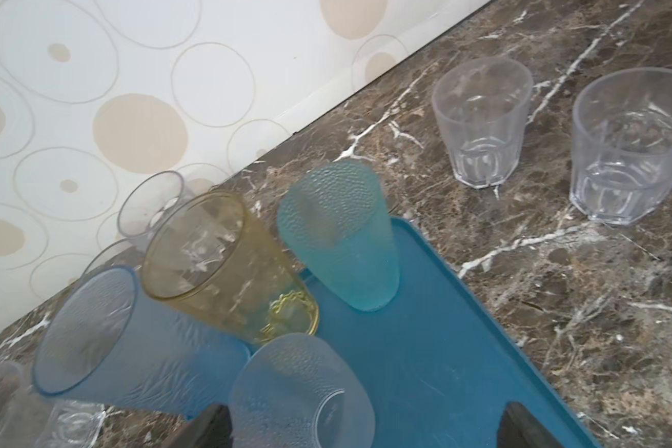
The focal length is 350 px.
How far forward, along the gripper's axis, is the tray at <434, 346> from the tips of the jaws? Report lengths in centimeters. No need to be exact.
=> 15
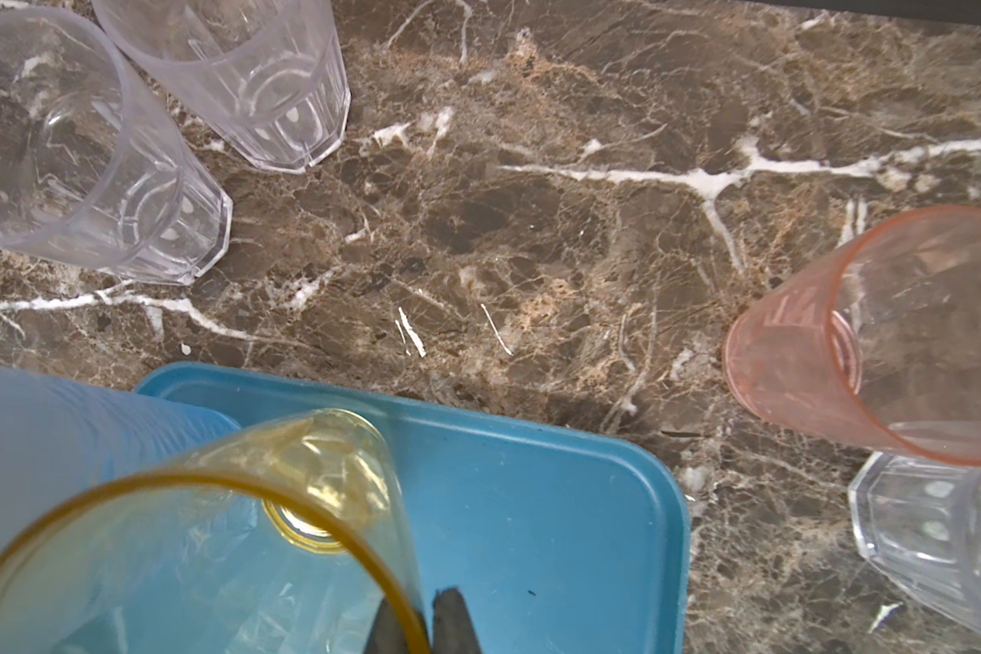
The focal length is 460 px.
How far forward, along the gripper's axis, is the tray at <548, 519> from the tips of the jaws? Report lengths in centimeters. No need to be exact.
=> 9
